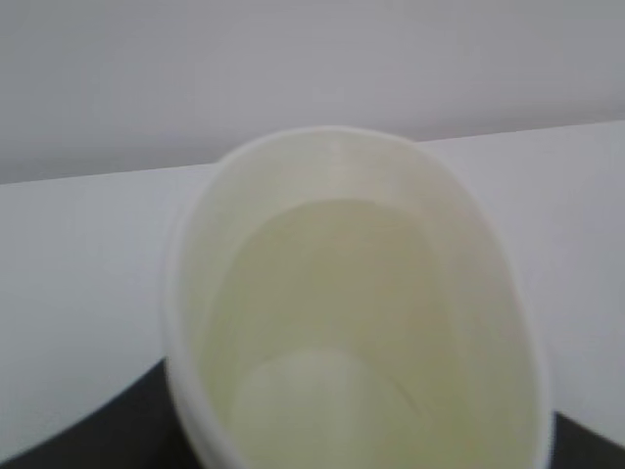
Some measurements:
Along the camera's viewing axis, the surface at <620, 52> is 306 millimetres out.
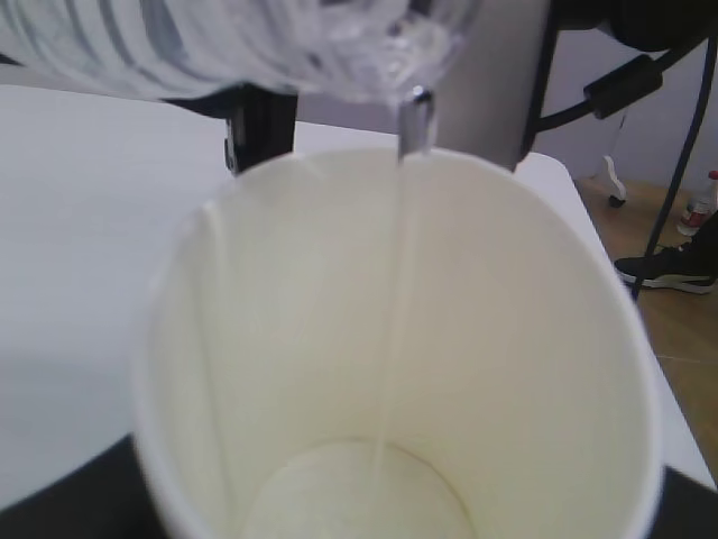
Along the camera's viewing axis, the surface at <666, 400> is 291 millimetres out.
